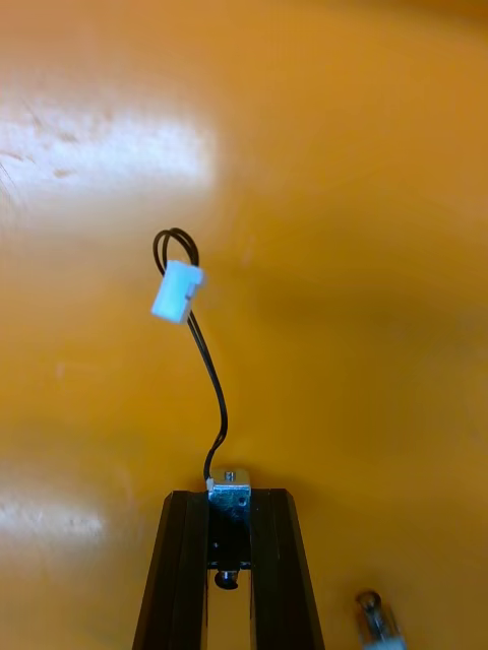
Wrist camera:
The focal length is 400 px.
The spot at 249,466 appears at a camera distance of 0.107 meters.
From the spot at 38,199 to the white plug seen at 177,291 it is 0.042 meters.
The spot at 253,92 and the spot at 95,583 sit about 0.138 meters from each other.
The estimated depth of the spot at 418,495 from the camera is 0.108 meters.
The white plug seen at 177,291 lies at roughly 0.095 meters from the camera.
